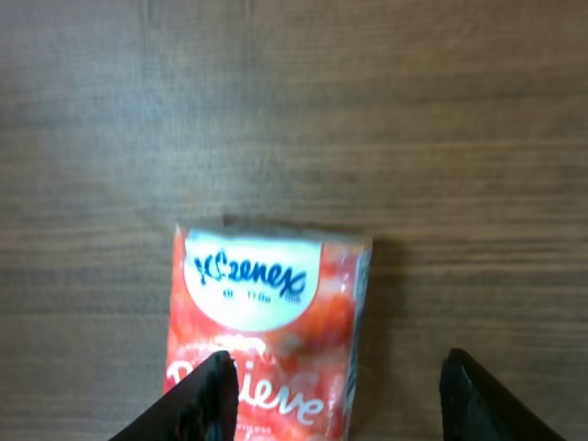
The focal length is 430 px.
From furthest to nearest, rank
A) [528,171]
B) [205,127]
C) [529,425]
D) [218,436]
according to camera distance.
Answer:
[205,127]
[528,171]
[218,436]
[529,425]

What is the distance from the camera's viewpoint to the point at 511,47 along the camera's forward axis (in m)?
0.12

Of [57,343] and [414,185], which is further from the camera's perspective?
[57,343]

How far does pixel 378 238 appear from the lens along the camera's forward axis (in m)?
0.13

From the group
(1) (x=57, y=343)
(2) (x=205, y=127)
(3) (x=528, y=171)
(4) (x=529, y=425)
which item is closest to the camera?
(4) (x=529, y=425)

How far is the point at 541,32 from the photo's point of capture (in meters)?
0.12

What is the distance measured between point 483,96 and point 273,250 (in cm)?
7.7

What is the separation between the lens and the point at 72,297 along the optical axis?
16.6 cm

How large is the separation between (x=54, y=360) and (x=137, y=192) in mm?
73

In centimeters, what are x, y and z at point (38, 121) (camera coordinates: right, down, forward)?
(-9.2, -3.6, 16.5)

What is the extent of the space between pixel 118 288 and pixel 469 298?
12.1 centimetres

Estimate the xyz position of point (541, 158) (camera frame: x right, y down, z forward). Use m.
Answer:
(0.073, -0.019, 0.118)

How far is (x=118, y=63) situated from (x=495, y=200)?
13.4 cm

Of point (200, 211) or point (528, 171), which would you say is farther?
point (200, 211)

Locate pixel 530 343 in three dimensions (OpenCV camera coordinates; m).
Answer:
(0.072, 0.038, 0.122)

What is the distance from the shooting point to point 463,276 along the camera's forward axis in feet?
0.41

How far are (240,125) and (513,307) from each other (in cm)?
10.4

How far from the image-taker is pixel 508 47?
119 millimetres

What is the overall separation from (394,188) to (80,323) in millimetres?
125

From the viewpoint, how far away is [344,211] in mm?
136

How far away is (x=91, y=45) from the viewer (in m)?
0.16

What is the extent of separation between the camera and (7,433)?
0.18 metres

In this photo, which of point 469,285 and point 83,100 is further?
point 83,100
